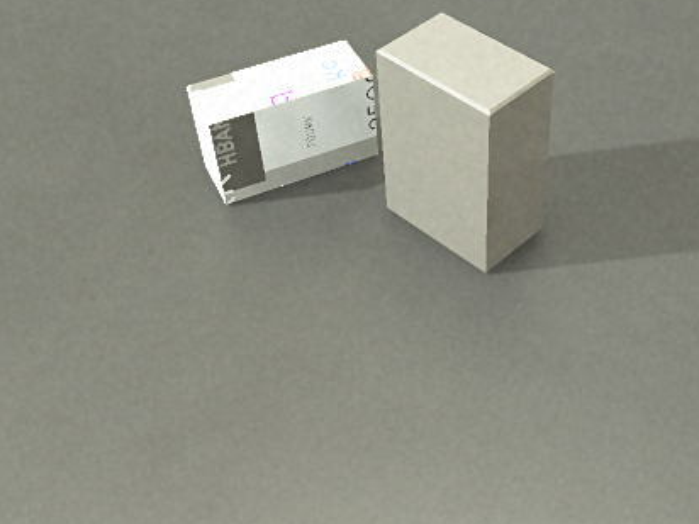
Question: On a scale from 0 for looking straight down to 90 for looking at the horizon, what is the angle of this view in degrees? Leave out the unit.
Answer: 44

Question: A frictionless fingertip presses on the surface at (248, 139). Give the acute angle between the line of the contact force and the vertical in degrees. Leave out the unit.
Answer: 90

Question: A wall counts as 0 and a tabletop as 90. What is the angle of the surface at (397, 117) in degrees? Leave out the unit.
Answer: 0

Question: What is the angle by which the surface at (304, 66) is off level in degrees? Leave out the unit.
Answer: 0

